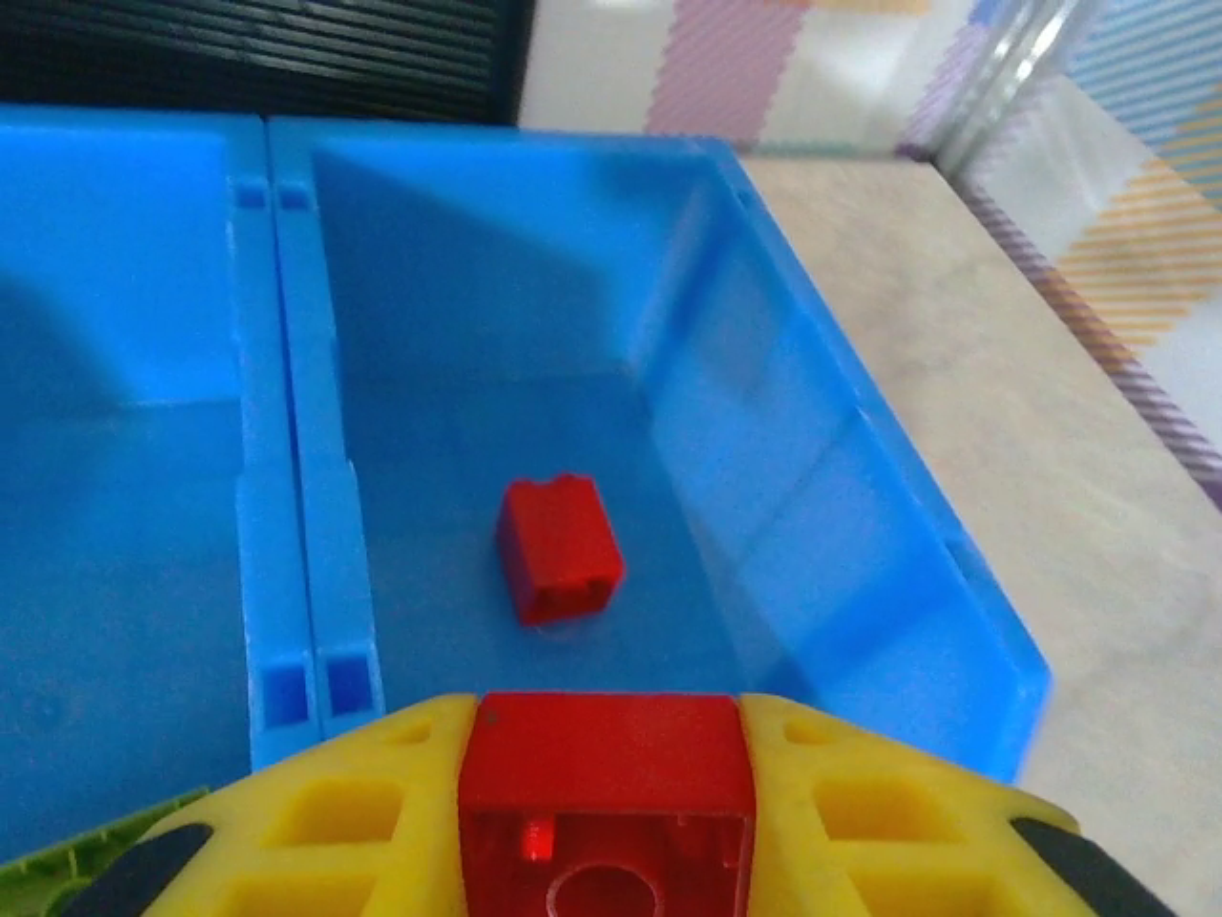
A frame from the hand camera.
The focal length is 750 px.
If the loose brick at x=558, y=547 and the red brick at x=608, y=755 were towed in a line straight toward the camera, would the loose brick at x=558, y=547 be in front?
no
Would turning the camera to the left make the bin at x=821, y=497 drift toward the edge of the frame?
yes
